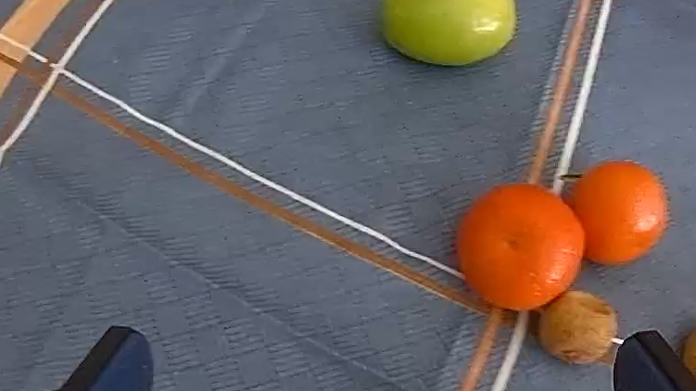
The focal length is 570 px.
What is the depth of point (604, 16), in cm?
24.2
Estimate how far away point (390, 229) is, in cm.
19.3
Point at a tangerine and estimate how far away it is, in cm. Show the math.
Location: (519, 244)
Edge pixels: (469, 209), (569, 284)
Size in pixels = √((569 - 469)² + (284 - 209)²) = 125 px
Real size ≈ 3.9 cm
Depth = focal length · real size / size in pixels = 570 · 3.9 / 125 = 17.8 cm
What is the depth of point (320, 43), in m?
0.223
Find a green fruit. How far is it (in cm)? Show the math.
Location: (448, 14)
Edge pixels: (382, 14), (514, 14)
Size in pixels = 514 - 382 = 132 px
Real size ≈ 5.0 cm
Depth = focal length · real size / size in pixels = 570 · 5.0 / 132 = 21.6 cm
